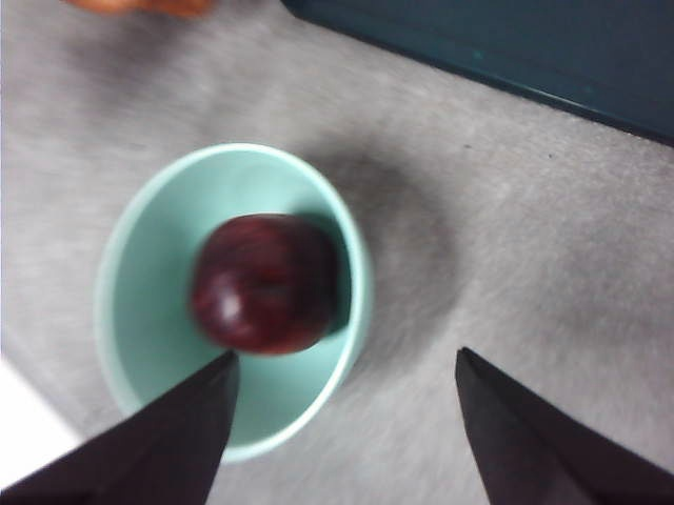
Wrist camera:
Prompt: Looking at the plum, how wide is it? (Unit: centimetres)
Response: ~5.7 centimetres

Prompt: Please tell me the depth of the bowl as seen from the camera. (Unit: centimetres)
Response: ~20.1 centimetres

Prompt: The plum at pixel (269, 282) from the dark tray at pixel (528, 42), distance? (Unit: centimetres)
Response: ~14.8 centimetres

